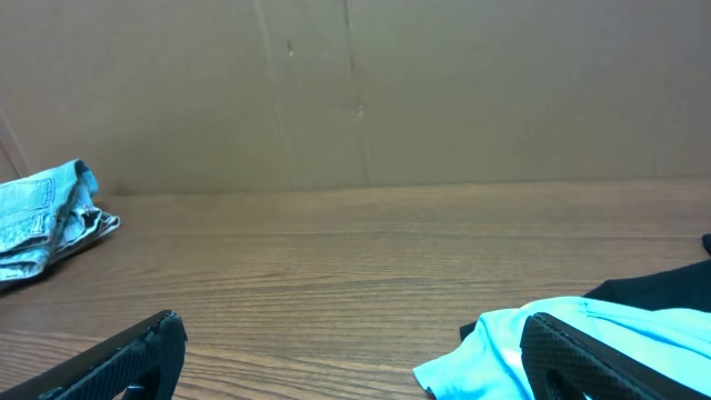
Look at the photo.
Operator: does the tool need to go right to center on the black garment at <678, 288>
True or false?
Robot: true
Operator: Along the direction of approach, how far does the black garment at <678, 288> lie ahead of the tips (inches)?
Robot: 7.5 inches
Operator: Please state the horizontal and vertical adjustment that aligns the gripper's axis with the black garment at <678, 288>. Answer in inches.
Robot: right by 11.6 inches, down by 5.4 inches
